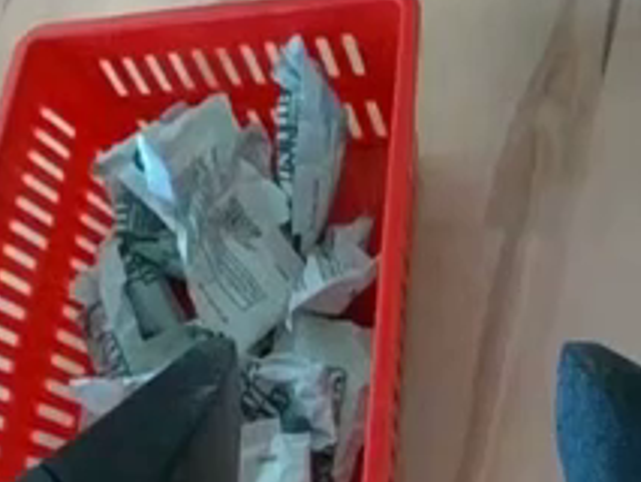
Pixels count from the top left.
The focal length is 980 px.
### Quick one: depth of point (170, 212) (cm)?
23.7 centimetres

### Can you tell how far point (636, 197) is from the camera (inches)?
10.0 inches

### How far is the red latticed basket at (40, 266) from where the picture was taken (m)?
0.258 metres

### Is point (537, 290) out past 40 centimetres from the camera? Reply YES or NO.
NO

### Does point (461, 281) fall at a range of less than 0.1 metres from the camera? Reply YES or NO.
NO

